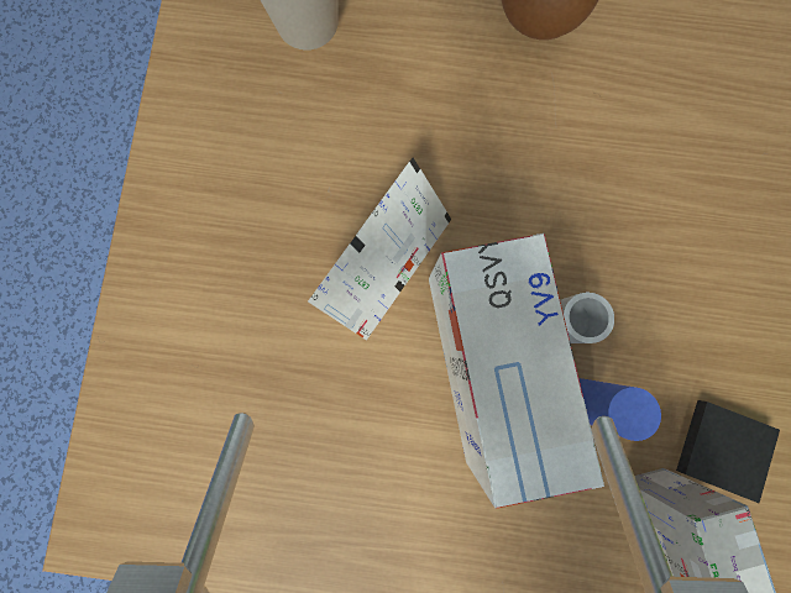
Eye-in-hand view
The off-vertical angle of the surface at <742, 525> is 90 deg.
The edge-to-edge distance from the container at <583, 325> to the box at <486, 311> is 1.9 cm.
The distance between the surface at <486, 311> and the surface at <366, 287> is 8.9 cm.
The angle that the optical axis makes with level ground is 83 deg.
